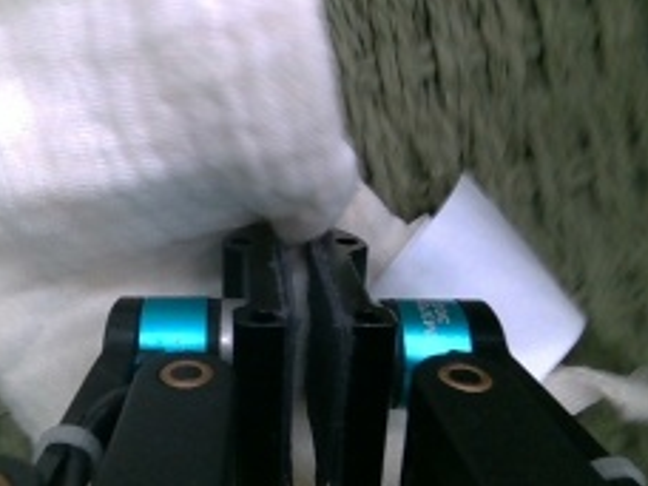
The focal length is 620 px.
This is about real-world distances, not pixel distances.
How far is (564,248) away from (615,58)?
35 mm

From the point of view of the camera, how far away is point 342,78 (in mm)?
112

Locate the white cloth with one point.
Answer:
(66, 89)

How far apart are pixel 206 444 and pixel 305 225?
0.142 ft

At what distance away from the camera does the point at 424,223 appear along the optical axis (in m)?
0.10

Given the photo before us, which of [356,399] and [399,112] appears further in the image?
[399,112]

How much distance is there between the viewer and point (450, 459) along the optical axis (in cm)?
6.5

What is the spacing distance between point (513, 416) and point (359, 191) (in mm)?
43

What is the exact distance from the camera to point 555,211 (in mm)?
121

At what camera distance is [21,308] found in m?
0.09

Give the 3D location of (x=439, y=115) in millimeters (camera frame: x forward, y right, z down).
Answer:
(115, 20, -23)

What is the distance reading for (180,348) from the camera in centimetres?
7.7

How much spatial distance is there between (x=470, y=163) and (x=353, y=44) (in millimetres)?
30

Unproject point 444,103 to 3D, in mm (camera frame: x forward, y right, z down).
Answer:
(115, 21, -25)

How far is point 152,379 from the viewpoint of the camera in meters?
0.07

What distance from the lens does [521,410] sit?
70mm

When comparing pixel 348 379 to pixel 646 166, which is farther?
pixel 646 166

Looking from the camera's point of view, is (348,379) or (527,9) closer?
(348,379)
